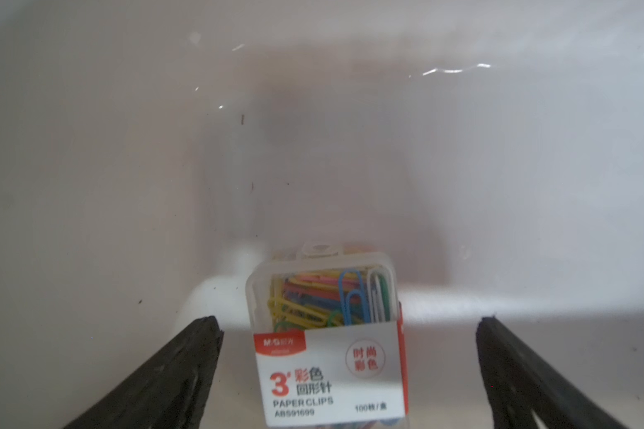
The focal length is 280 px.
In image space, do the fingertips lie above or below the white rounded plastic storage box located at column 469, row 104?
below

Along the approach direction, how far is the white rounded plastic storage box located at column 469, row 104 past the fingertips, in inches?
1.5

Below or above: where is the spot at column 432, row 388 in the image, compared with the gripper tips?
below

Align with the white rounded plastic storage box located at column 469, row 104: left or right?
right

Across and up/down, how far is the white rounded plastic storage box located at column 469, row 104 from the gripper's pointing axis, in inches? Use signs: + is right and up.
(1.8, 2.6)

